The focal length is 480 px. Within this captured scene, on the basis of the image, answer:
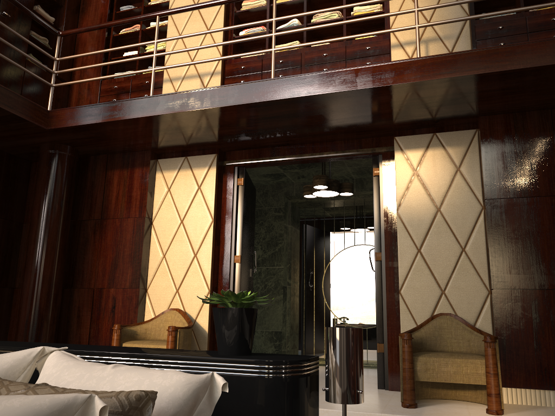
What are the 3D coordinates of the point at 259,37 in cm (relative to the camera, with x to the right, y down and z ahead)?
(-13, -122, 343)

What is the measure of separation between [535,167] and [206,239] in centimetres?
251

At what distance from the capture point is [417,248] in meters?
3.46

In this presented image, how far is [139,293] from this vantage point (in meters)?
4.00

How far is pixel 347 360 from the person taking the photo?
3.85ft

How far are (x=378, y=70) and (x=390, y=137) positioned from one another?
88 centimetres

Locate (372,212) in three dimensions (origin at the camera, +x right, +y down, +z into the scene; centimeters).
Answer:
(110, 5, 556)

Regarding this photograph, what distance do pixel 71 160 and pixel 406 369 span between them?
10.6ft

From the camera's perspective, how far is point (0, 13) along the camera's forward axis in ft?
13.8

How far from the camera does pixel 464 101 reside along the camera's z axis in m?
3.19

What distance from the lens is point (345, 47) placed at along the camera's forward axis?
13.3 ft

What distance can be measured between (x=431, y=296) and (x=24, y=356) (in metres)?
2.66

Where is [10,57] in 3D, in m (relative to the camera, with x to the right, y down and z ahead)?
(-2.38, -1.35, 4.29)

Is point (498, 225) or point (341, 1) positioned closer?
point (498, 225)

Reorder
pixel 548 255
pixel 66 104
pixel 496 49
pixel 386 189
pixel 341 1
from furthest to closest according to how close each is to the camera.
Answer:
pixel 66 104 → pixel 341 1 → pixel 386 189 → pixel 548 255 → pixel 496 49

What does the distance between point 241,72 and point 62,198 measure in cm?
192

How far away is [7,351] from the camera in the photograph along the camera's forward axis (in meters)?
1.66

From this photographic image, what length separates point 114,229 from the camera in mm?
4214

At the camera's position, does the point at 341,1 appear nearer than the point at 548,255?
No

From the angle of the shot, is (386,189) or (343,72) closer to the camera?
(343,72)

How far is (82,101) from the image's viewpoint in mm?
4856

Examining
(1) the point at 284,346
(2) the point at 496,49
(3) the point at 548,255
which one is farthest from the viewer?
(1) the point at 284,346

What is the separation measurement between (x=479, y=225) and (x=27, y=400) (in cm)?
311
